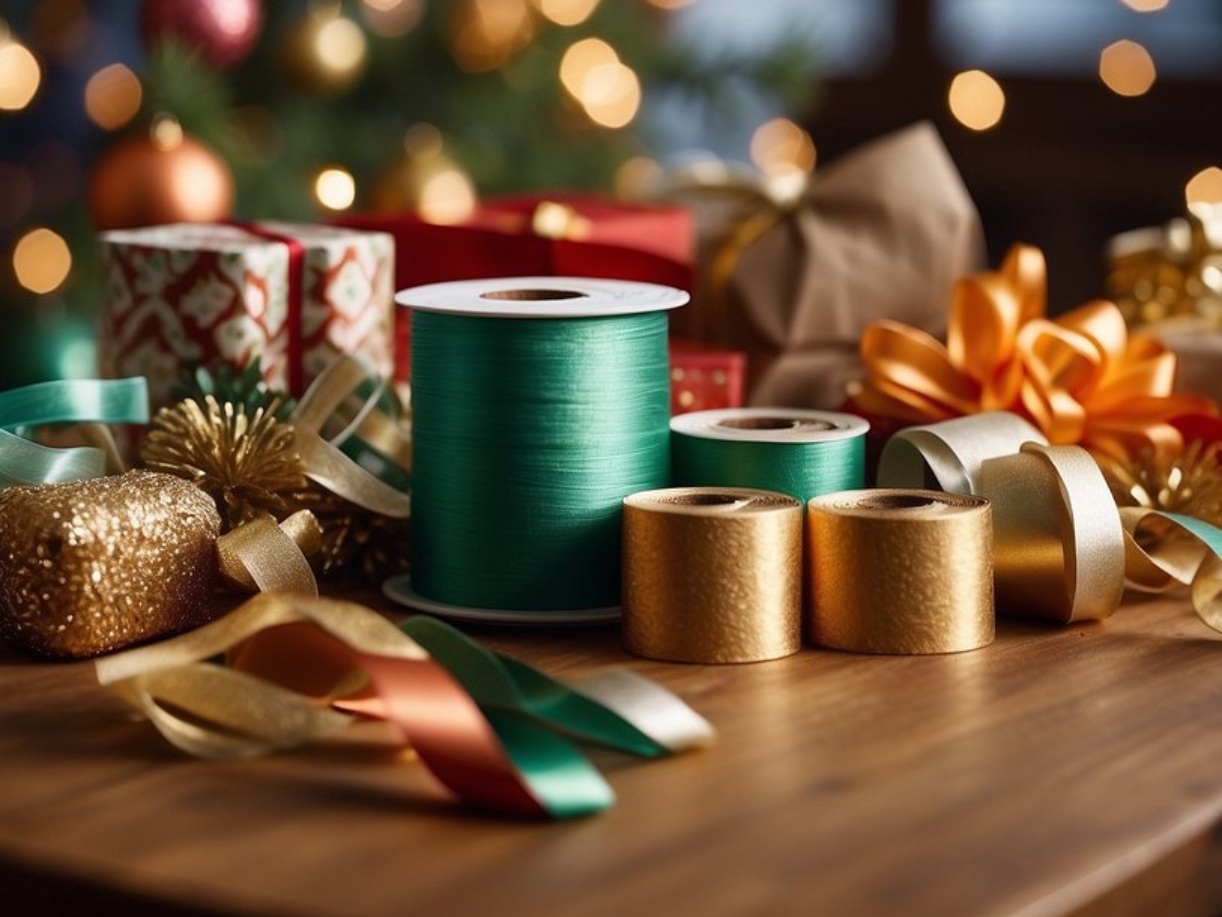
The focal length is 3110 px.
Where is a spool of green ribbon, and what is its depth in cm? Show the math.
Pixel: (532, 441)
Opposite edges: (492, 617), (568, 277)
Size in the image = sqrt((568 - 492)**2 + (617 - 277)**2) = 348 px
Physical size ~ 13.4 cm
Depth = focal length * physical size / size in the image = 3110 * 13.4 / 348 = 119.8 cm
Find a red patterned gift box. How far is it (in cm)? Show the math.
Pixel: (245, 299)
Opposite edges: (104, 310), (391, 295)
Size in the image = sqrt((391 - 104)**2 + (310 - 295)**2) = 287 px
Physical size ~ 12.3 cm
Depth = focal length * physical size / size in the image = 3110 * 12.3 / 287 = 133.3 cm
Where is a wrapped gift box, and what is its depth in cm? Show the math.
Pixel: (543, 241)
Opposite edges: (335, 223), (692, 241)
Size in the image = sqrt((692 - 335)**2 + (241 - 223)**2) = 357 px
Physical size ~ 16.6 cm
Depth = focal length * physical size / size in the image = 3110 * 16.6 / 357 = 144.6 cm
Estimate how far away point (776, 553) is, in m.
1.167
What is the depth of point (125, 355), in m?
1.341
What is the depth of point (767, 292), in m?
1.467
